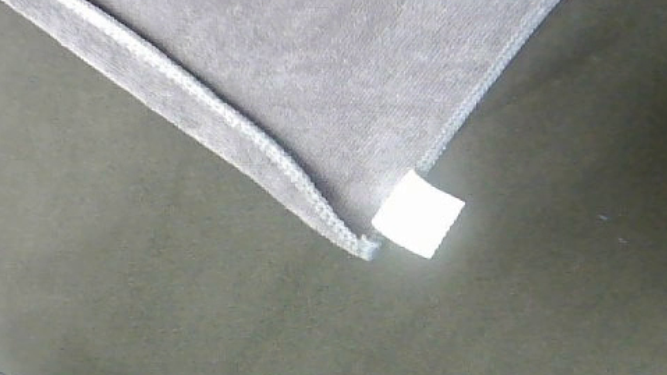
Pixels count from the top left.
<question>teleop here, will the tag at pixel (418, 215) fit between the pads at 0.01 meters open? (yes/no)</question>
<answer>No.</answer>
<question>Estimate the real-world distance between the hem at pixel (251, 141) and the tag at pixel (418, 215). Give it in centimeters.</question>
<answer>I get 7.1 centimeters.</answer>
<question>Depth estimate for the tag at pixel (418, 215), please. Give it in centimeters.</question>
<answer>26.7 centimeters, roughly.</answer>
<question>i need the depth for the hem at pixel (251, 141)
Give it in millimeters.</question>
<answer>About 273 millimeters.</answer>
